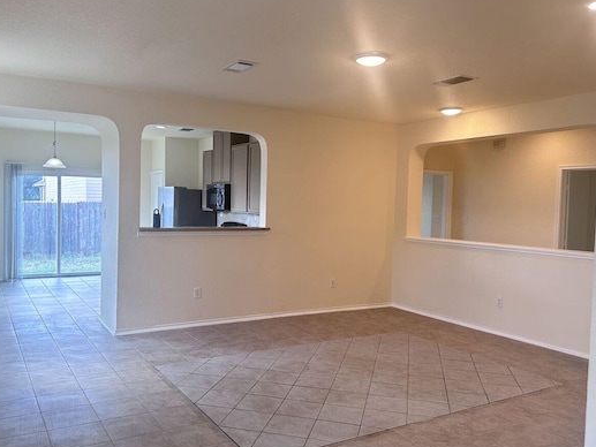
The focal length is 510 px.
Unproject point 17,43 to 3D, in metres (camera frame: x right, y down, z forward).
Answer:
(-1.92, -1.23, 3.42)

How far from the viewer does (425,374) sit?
401cm

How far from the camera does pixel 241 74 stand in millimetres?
4140

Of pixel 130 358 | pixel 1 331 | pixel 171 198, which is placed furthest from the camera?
pixel 171 198

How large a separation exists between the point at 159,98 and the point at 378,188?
297 cm

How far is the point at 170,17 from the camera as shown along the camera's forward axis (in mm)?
2893

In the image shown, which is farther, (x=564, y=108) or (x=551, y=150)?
(x=551, y=150)

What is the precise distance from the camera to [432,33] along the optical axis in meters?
3.11

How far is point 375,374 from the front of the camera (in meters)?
3.96

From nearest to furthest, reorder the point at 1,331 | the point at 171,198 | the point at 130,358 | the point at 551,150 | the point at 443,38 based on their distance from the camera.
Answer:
the point at 443,38, the point at 130,358, the point at 1,331, the point at 551,150, the point at 171,198

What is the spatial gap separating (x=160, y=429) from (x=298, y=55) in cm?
259

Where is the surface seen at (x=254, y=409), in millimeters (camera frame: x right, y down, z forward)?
(-281, 1187, 3231)

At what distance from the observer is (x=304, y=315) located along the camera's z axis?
5997mm

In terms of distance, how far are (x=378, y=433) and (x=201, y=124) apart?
3498 millimetres

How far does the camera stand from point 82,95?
15.0 ft

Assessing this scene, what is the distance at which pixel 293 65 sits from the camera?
12.6ft

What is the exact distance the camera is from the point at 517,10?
272cm

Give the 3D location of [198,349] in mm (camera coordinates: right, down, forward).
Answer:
(-884, 1123, 4494)

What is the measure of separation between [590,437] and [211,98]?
179 inches

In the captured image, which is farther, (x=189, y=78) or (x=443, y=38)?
(x=189, y=78)

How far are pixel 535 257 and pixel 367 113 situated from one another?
2349 mm

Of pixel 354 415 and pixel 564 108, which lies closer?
pixel 354 415

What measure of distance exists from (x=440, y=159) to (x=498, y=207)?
1127mm
